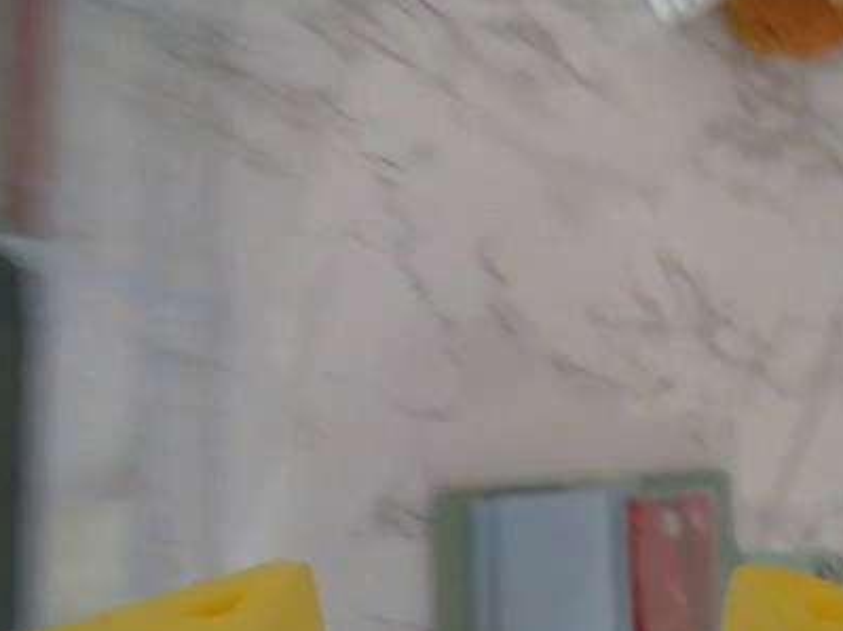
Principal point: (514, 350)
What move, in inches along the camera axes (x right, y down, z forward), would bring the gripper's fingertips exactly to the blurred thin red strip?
[-5.4, -4.4, 5.4]
